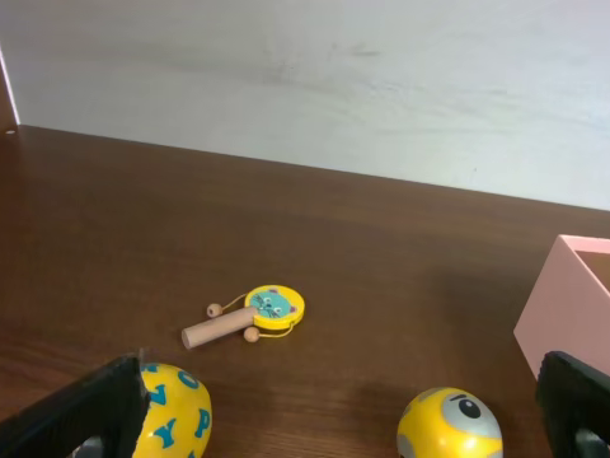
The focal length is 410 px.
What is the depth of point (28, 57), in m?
0.586
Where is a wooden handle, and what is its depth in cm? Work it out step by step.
Location: (210, 330)
Edge pixels: (184, 340), (257, 312)
Span in pixels = √((257 - 184)² + (340 - 312)²) = 78 px
Actual span ≈ 5.8 cm
Depth = focal length × actual span / span in pixels = 410 × 5.8 / 78 = 30.5 cm
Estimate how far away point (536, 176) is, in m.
0.605
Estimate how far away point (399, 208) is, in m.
0.548
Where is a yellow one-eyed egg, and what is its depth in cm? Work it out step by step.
Location: (447, 426)
Edge pixels: (399, 423), (497, 423)
Span in pixels = 497 - 399 = 98 px
Actual span ≈ 5.3 cm
Depth = focal length × actual span / span in pixels = 410 × 5.3 / 98 = 22.2 cm
